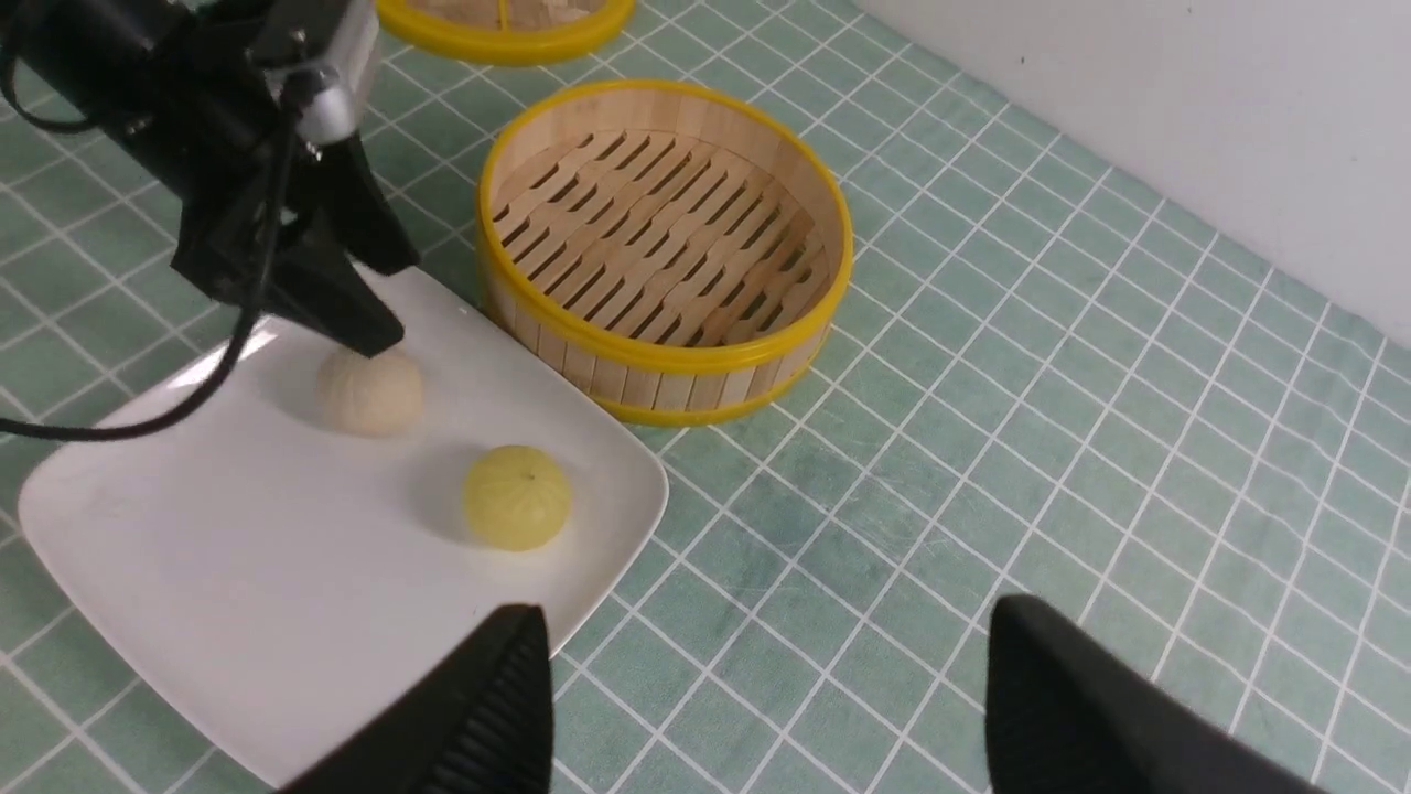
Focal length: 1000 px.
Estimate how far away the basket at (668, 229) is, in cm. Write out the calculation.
True size ~ 22.6 cm
Opposite edges: (509, 127), (813, 358)
Size in the image = sqrt((813 - 509)**2 + (358 - 127)**2) = 382 px
Depth = focal length * true size / size in the image = 1000 * 22.6 / 382 = 59.2 cm
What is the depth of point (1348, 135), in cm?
69.9
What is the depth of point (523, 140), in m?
0.61
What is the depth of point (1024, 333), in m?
0.69
